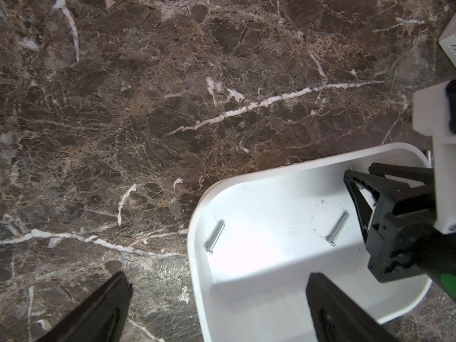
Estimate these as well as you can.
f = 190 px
Operator: Quick check: fingertips to the screw at (332,237), along the approach axis, how far?
Robot: 12.3 cm.
Operator: is the gripper right of the screw at (332,237)
Return a boolean.
Robot: False
